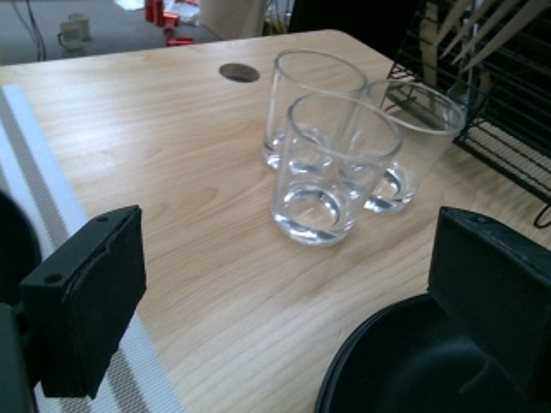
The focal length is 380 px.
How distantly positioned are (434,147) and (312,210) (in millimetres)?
98

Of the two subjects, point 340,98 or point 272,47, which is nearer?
point 340,98

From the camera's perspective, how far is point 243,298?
232 millimetres

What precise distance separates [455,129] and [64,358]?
269 mm

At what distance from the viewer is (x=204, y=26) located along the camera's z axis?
221.1 centimetres

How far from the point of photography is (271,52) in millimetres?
503

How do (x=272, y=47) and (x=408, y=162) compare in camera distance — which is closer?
(x=408, y=162)

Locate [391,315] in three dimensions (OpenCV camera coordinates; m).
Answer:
(0.061, 0.058, 0.201)

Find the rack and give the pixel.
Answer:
[526, 110]

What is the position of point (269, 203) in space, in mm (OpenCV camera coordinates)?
(-5, -2, 296)

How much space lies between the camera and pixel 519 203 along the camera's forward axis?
364 millimetres

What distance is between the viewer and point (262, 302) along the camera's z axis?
23.3cm

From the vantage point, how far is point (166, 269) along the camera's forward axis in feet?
0.769

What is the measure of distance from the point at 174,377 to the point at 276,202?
13.4 cm

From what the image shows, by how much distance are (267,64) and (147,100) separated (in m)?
0.178

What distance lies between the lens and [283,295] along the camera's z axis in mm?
240

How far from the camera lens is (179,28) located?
213.1 cm

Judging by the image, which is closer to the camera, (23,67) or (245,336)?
(245,336)
